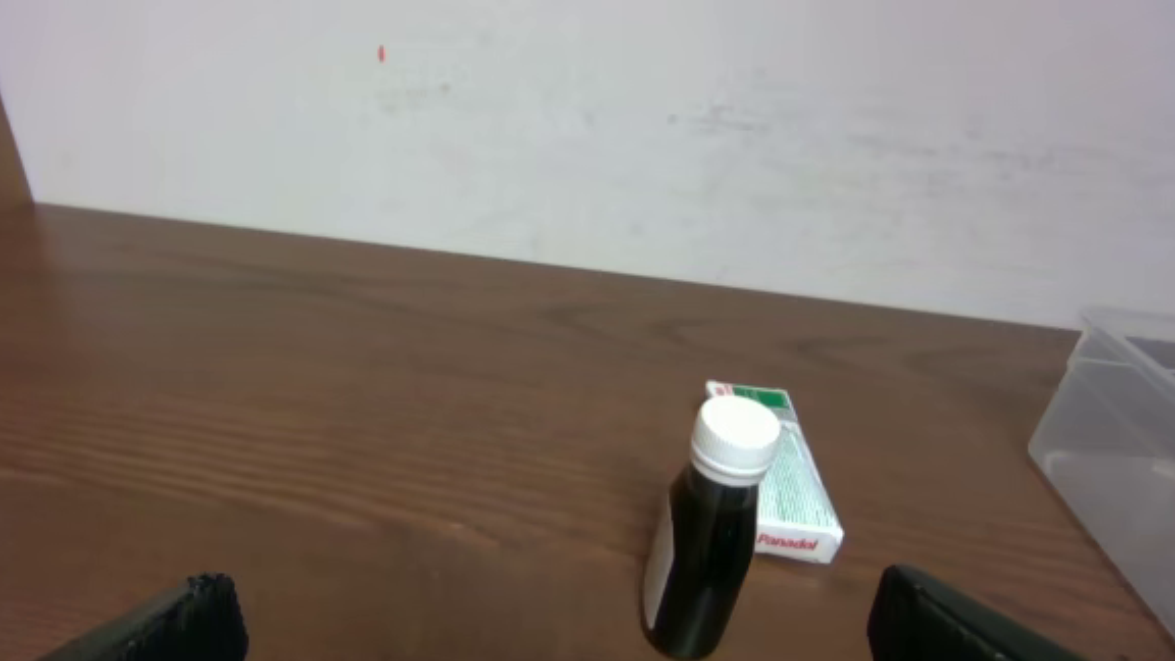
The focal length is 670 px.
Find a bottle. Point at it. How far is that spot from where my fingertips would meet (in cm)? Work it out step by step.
Where the fingertips would meet: at (535, 603), depth ≈ 9.5 cm
Bottle: at (702, 551), depth ≈ 24.9 cm
Forward = object depth − fingertip depth = 24.9 − 9.5 = 15.4 cm
Right of the fingertips ≈ 6.1 cm
Down from the fingertips ≈ 3.5 cm
Distance = √(forward² + right² + down²) = √(15.4² + 6.1² + 3.5²) = 16.9 cm
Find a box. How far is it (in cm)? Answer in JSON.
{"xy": [1110, 441], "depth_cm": 36.6}
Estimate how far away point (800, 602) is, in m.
0.311
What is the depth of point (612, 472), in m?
0.381
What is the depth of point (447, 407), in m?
0.420
